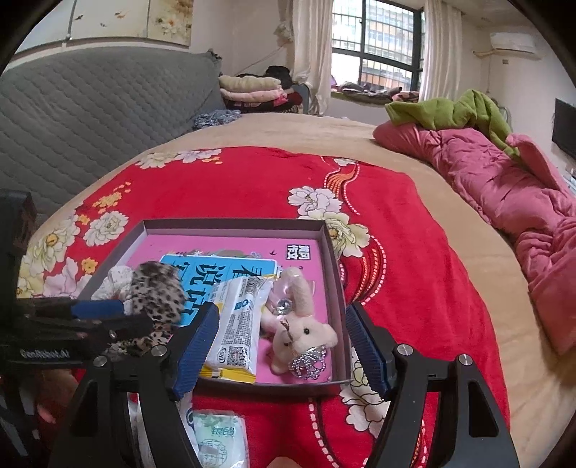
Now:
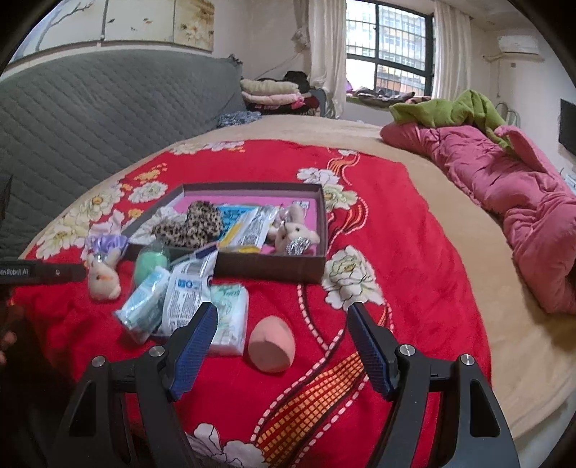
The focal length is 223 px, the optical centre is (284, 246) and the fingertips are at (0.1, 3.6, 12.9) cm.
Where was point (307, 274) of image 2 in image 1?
[322, 391]
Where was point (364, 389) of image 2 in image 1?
out of view
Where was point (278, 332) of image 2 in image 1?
out of view
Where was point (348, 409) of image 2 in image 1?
out of view
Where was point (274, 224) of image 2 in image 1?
[268, 305]
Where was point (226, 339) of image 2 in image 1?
out of view
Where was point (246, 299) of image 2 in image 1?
[244, 438]
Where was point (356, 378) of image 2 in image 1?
out of view
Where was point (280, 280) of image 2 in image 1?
[285, 397]
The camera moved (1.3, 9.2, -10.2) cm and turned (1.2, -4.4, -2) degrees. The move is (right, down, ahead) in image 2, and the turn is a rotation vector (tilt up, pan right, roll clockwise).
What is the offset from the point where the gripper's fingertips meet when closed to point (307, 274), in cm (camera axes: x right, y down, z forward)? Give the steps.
In image 1: (322, 391)
Lens distortion: too large to triangulate
Depth by eye ≈ 24.8 cm
Right of the camera = (x − centre x) × depth ÷ focal length = (307 − 284) × 24.8 ÷ 223 = 2.6 cm
Down from the camera = (y − centre y) × depth ÷ focal length = (274 − 246) × 24.8 ÷ 223 = 3.1 cm
From the fingertips = (right, down, depth) − fingertips = (2.6, 3.1, 24.8) − (0.1, 3.6, 12.9) = (2.5, -0.5, 11.9) cm
Between the fingers? no
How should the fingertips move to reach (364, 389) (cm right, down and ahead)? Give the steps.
In image 1: out of view, so can't triangulate
Depth by eye ≈ 14.6 cm
Right of the camera ≈ 6.6 cm
Down from the camera ≈ 11.6 cm
From the fingertips = (right, down, depth) − fingertips = (6.6, 11.6, 14.6) − (0.1, 3.6, 12.9) = (6.5, 8.0, 1.7) cm
Between the fingers? no
